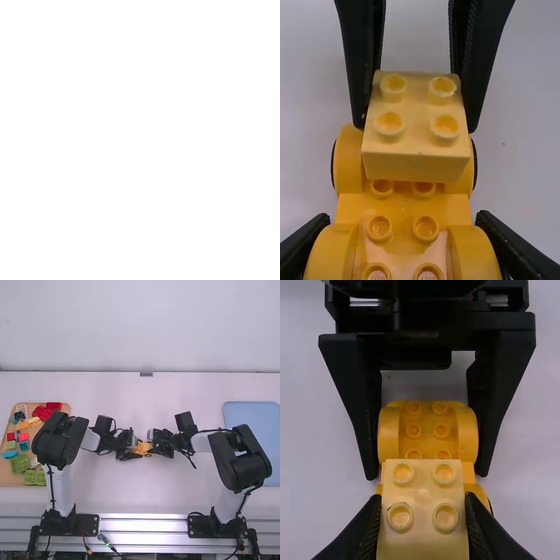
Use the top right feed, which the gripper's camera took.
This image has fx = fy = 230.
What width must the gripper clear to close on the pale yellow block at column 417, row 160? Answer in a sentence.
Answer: The width of the pale yellow block at column 417, row 160 is 3.2 cm.
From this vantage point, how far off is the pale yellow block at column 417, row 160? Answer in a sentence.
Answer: From the viewpoint of this photo, the pale yellow block at column 417, row 160 is 6.9 cm away.
